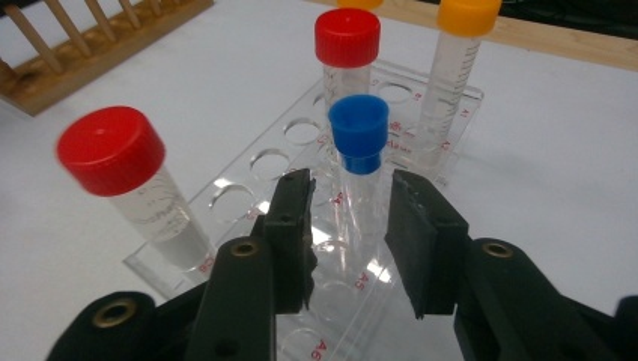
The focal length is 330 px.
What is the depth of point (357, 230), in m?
0.10
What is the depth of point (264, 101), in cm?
28.2
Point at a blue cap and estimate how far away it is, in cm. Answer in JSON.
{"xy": [357, 115], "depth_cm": 8.8}
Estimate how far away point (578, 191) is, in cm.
20.3
